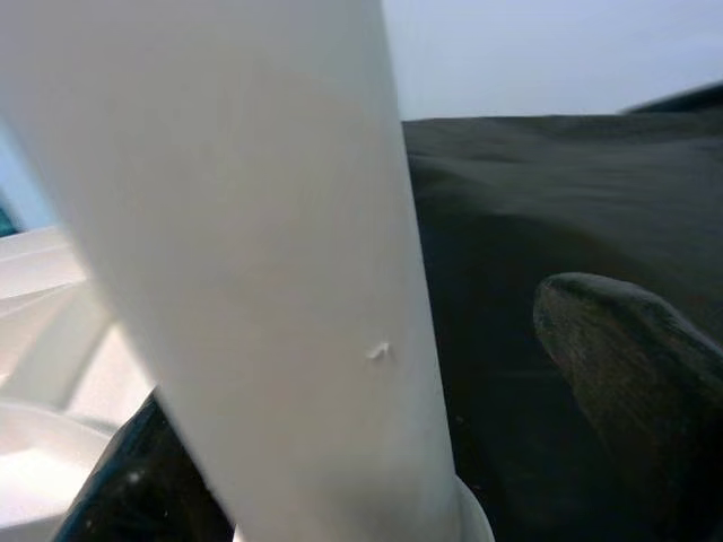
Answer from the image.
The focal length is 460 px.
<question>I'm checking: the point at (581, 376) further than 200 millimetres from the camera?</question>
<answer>No.</answer>
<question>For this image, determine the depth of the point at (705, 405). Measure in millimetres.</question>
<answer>55 millimetres.</answer>
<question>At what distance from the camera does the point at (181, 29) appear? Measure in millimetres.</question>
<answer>48 millimetres.</answer>
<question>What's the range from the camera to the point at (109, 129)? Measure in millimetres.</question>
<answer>46 millimetres.</answer>
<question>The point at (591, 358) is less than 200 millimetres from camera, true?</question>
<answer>Yes.</answer>
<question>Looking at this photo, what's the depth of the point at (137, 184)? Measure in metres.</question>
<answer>0.048 metres.</answer>
